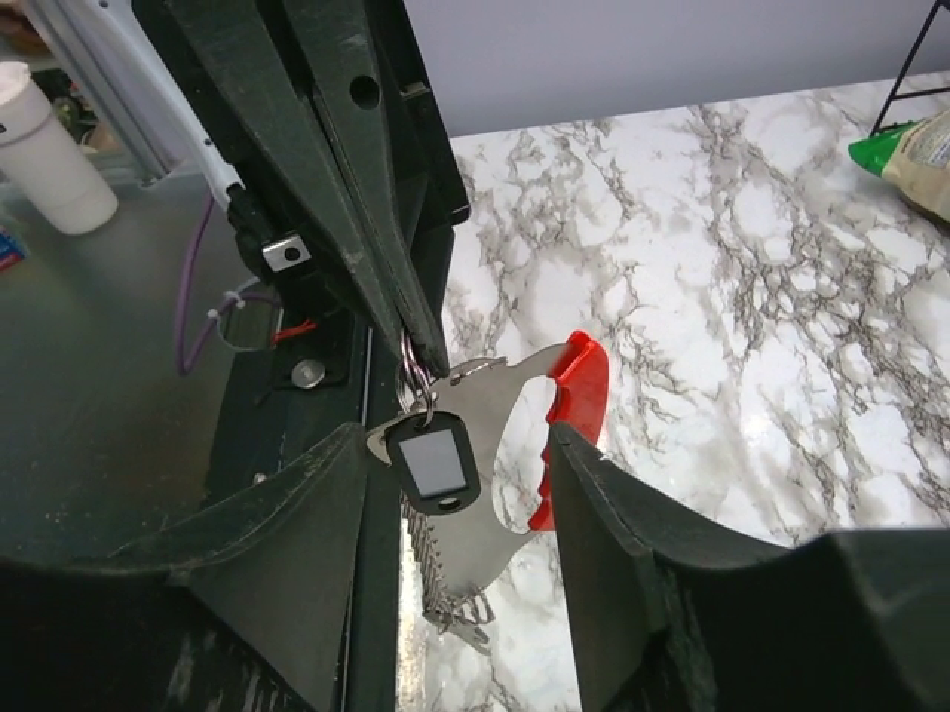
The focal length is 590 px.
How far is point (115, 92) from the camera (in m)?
0.661
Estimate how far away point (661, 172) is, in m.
0.625
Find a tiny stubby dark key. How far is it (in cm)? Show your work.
Position in the image: (434, 459)
Edge pixels: (399, 474), (473, 452)
Size in the image = sqrt((473 - 399)^2 + (474 - 452)^2) = 77 px
Real size ≈ 2.0 cm
Distance from the camera = focal length * real size / size in the image = 590 * 2.0 / 77 = 15.3 cm
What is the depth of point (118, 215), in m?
0.700
